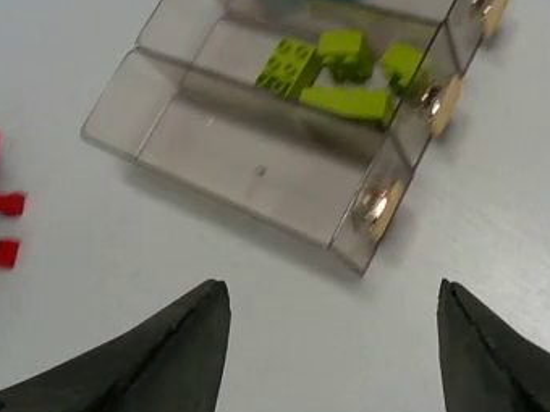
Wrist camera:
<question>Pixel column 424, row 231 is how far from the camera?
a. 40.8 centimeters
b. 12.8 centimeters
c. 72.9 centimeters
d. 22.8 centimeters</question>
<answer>a. 40.8 centimeters</answer>
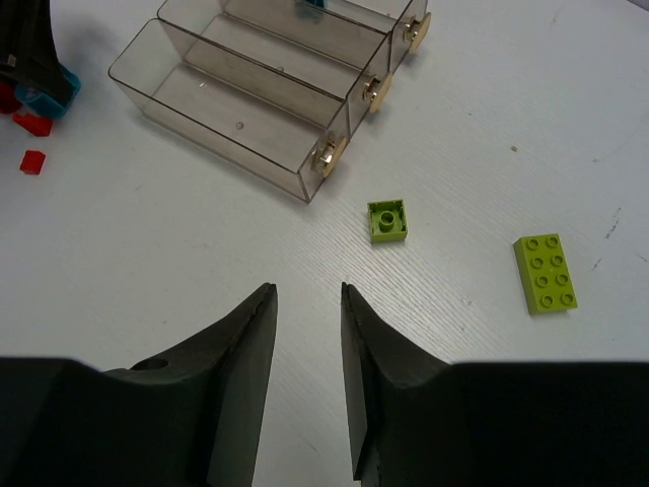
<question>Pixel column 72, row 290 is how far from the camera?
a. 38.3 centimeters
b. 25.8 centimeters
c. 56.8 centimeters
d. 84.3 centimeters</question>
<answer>a. 38.3 centimeters</answer>
